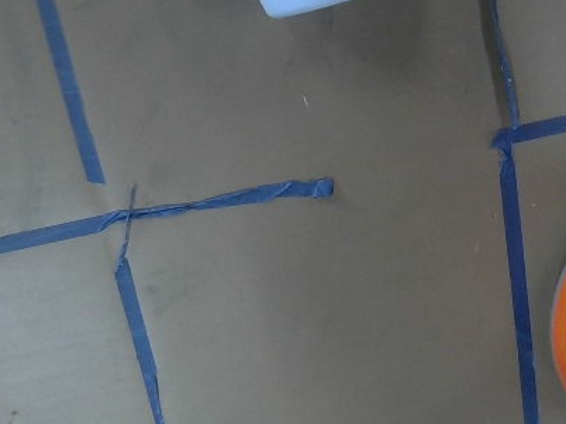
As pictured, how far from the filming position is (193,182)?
0.385 metres

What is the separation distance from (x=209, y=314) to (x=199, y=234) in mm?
51

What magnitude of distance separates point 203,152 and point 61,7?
0.110m

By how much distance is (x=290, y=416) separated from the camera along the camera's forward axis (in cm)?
41.7

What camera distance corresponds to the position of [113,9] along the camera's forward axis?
365 mm

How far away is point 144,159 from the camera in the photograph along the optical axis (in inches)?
14.99

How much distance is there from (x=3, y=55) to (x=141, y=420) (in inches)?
9.28

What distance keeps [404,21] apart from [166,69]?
0.135m

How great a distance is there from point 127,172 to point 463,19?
20.8 cm

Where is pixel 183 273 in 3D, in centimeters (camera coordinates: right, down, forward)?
(-6.0, 3.8, 39.5)

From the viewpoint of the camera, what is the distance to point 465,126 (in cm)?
38.7

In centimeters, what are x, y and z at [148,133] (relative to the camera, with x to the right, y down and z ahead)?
(-7.7, -4.5, 37.8)

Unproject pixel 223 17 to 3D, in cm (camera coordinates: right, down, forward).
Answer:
(-3.3, -10.7, 36.9)

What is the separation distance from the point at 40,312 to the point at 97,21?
175mm

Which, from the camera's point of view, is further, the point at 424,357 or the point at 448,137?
the point at 424,357

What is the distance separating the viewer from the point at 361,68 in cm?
37.8

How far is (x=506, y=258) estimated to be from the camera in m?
0.403

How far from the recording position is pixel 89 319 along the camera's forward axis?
0.397m

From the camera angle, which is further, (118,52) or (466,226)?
(466,226)

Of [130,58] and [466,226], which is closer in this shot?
[130,58]

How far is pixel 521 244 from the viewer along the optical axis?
15.83 inches
